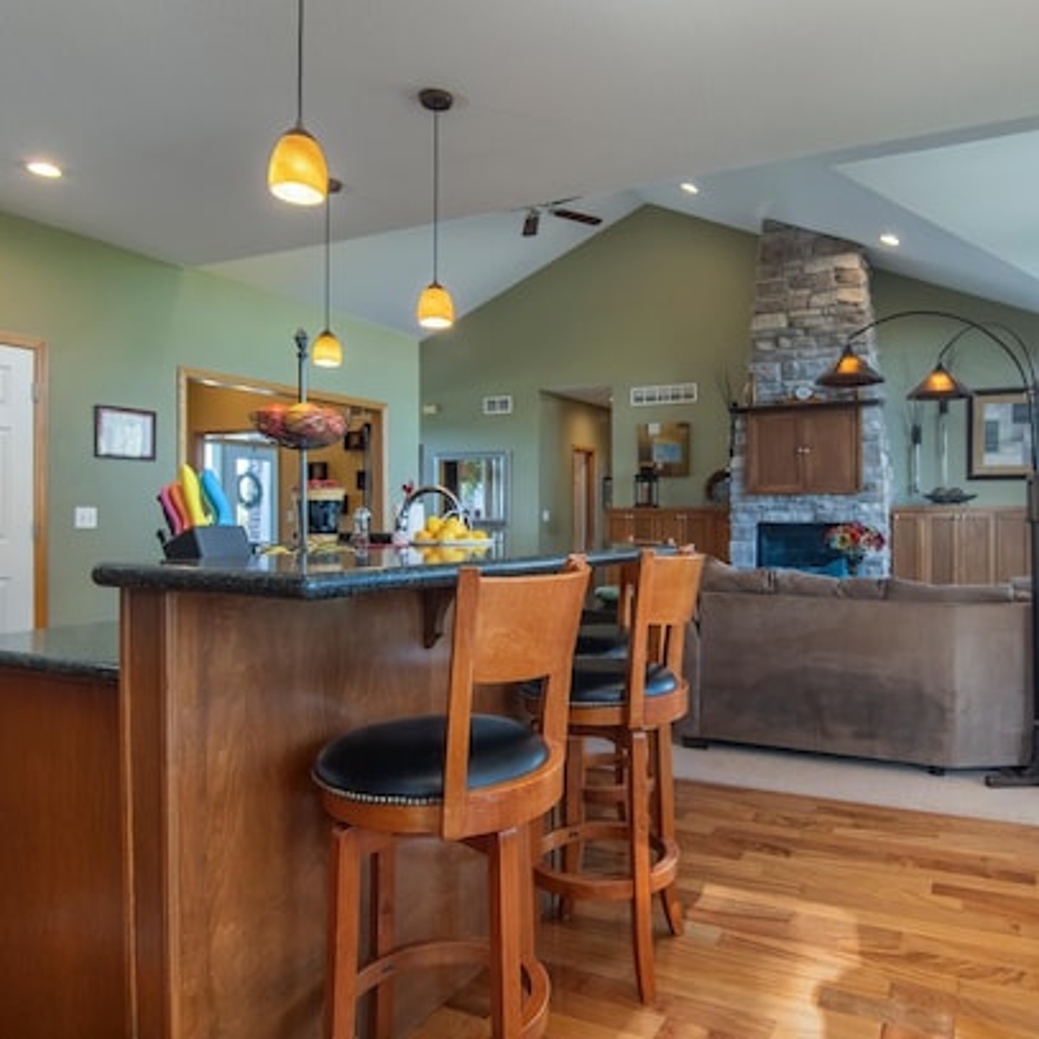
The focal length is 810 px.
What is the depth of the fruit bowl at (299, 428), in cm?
199.3
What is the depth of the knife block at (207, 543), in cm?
162.4
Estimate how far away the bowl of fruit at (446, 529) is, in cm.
240.2
